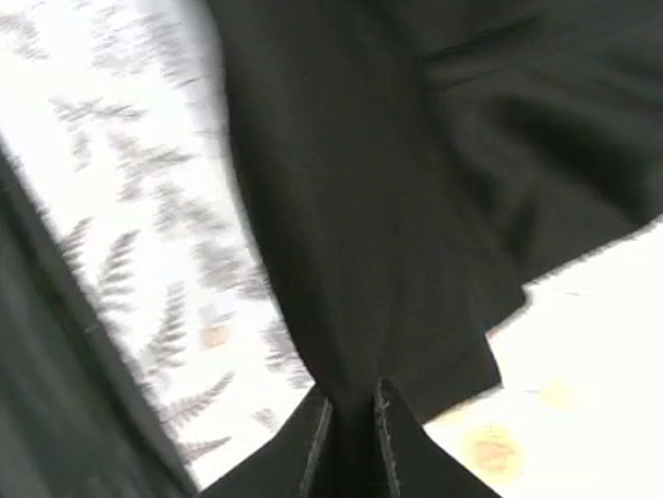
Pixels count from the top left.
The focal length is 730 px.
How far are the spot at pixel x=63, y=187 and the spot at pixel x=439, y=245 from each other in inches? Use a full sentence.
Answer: In the real scene, the spot at pixel x=63, y=187 and the spot at pixel x=439, y=245 are separated by 6.2in, point to point.
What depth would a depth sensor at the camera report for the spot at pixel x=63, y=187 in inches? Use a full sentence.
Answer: From where the picture was taken, the spot at pixel x=63, y=187 is about 12.3in away.
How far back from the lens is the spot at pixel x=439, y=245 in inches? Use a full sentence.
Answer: From the viewpoint of this photo, the spot at pixel x=439, y=245 is 11.3in away.
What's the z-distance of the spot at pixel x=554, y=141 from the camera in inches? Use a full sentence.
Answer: The z-distance from the camera to the spot at pixel x=554, y=141 is 11.2in.
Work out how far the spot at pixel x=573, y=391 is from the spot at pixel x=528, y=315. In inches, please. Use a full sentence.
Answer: The spot at pixel x=573, y=391 and the spot at pixel x=528, y=315 sit about 1.4in from each other.
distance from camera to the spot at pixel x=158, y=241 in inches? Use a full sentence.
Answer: The spot at pixel x=158, y=241 appears at a camera distance of 12.1in.
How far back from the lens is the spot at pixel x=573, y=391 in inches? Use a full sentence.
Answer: The spot at pixel x=573, y=391 appears at a camera distance of 11.6in.
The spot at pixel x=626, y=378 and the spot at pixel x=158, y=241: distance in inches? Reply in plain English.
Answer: Straight-line distance, the spot at pixel x=626, y=378 to the spot at pixel x=158, y=241: 8.0in.
